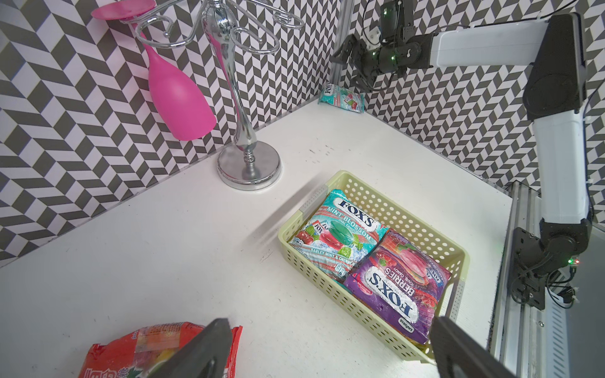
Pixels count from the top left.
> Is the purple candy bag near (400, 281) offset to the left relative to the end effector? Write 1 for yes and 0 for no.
0
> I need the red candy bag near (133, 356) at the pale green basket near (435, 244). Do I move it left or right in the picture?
right
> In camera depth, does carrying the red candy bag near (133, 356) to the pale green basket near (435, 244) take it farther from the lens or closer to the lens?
farther
